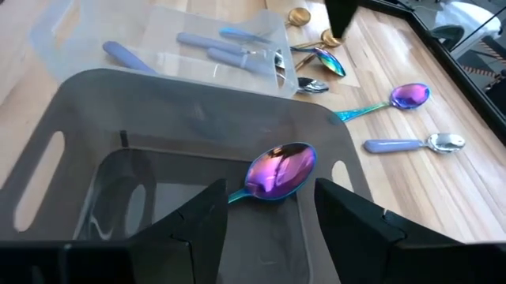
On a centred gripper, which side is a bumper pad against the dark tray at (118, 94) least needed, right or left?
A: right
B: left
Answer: A: right
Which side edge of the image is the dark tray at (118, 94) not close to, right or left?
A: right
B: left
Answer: A: right
